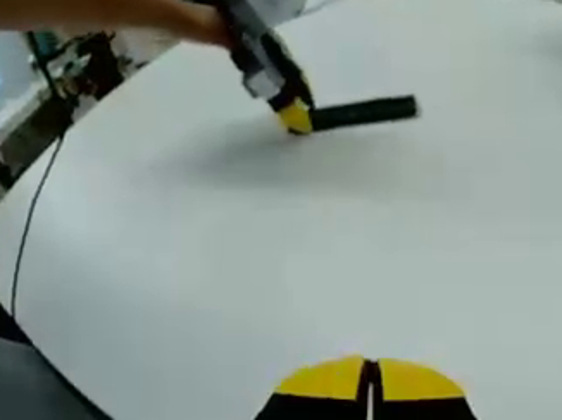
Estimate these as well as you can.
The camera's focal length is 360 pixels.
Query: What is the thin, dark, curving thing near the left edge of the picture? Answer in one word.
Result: Cable
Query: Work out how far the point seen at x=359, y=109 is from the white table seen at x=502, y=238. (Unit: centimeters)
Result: 22.0 centimetres.
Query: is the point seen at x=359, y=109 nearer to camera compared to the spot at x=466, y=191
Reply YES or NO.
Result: NO.
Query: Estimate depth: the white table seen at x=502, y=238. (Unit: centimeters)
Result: 22.8 centimetres.
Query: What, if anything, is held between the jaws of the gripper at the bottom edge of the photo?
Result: Nothing
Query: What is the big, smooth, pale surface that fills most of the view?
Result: It is a white tabletop.
